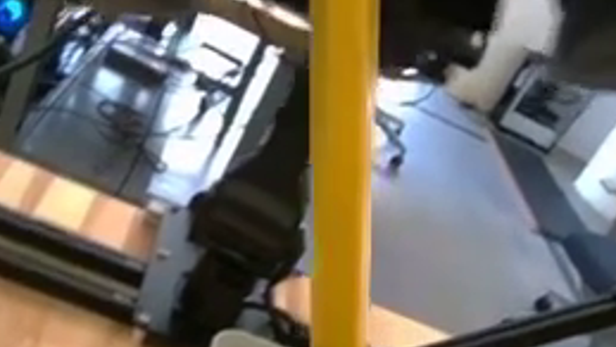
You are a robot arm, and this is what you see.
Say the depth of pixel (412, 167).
400.2 centimetres
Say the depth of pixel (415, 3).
14.9 centimetres
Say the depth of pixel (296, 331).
64.5 centimetres
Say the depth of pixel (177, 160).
261.3 centimetres
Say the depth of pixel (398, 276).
288.9 centimetres
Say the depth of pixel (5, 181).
73.9 centimetres
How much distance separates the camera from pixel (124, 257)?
69.6 centimetres
